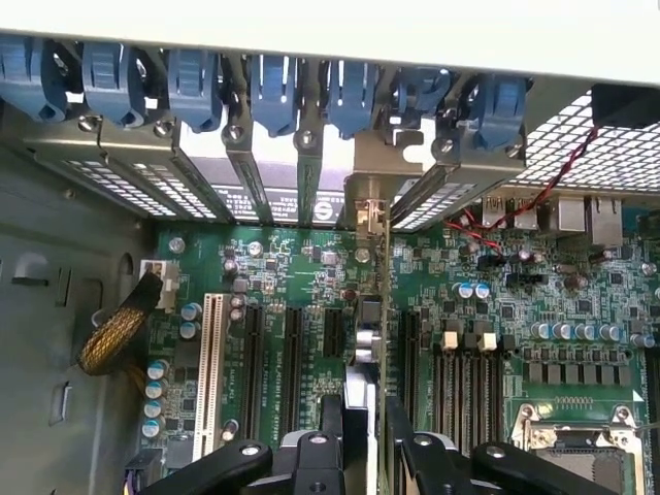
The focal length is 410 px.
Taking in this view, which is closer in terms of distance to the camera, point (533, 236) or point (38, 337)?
point (38, 337)

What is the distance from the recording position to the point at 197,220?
21.7 cm

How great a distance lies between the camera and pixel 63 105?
0.106 meters

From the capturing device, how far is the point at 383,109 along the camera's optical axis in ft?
0.379

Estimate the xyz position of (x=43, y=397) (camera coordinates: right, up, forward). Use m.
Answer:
(-0.098, -0.050, 0.138)

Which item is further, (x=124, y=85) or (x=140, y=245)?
(x=140, y=245)

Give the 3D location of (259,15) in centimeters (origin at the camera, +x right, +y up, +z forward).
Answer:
(-1.3, 4.4, 7.4)

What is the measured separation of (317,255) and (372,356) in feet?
0.320

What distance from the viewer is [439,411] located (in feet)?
0.705

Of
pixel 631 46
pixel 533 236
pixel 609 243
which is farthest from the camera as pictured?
pixel 533 236

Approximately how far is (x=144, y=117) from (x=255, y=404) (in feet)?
0.502

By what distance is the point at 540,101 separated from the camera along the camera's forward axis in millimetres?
113

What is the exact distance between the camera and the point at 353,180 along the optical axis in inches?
5.41

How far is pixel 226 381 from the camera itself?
0.688ft

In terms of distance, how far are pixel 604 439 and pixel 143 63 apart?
27.6 cm

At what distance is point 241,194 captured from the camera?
163 mm

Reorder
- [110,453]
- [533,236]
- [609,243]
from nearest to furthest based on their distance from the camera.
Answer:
[110,453] < [609,243] < [533,236]

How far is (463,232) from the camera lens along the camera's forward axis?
22.9cm

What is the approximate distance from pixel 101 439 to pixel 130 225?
3.89 inches

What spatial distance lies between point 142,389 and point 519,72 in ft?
0.681

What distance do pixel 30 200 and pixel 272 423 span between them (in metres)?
0.148

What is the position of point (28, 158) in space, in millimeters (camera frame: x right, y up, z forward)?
(-91, 28, 121)

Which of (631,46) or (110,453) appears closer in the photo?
(631,46)
